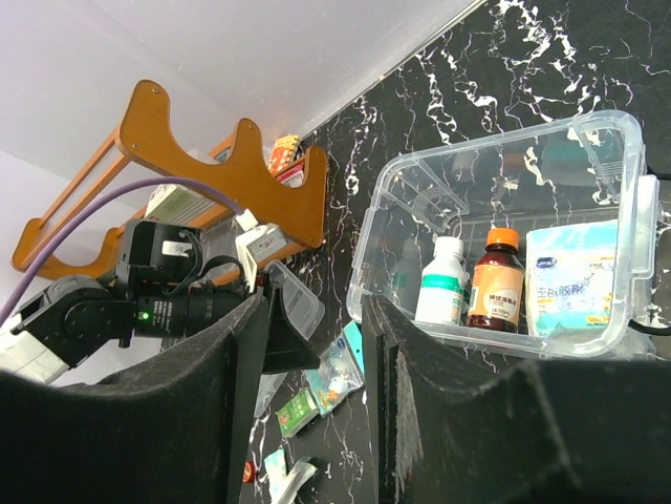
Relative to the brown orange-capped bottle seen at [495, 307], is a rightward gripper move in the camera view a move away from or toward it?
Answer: Toward.
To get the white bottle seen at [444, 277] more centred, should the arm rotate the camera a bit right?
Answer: Yes.
